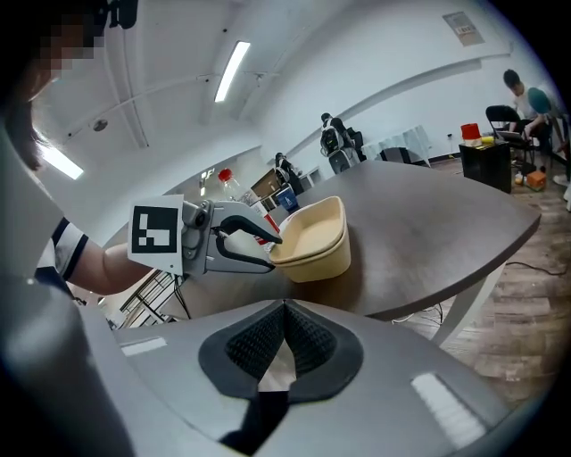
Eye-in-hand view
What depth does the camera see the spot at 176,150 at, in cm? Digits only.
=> 234.4
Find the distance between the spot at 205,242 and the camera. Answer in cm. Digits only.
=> 17.2
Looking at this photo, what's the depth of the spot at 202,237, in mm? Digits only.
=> 168
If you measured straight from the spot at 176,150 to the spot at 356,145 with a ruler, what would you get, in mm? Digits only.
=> 3905
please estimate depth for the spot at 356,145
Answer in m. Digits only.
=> 2.150
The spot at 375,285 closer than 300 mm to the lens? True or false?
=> true
